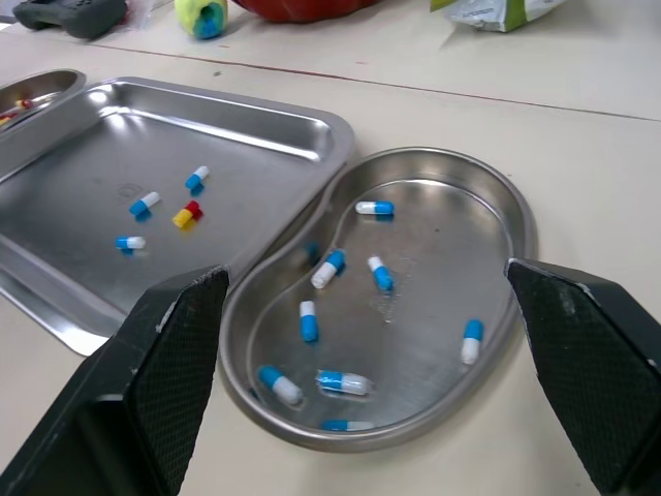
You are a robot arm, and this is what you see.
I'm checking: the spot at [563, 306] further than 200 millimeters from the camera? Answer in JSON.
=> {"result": false}
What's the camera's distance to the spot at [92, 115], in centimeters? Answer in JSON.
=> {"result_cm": 38.7}
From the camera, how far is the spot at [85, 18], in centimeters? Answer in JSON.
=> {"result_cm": 53.6}
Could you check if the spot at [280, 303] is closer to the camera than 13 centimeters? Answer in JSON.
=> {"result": false}
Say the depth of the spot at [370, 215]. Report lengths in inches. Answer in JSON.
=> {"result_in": 9.3}
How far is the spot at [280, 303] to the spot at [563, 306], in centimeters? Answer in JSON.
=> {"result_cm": 14.4}
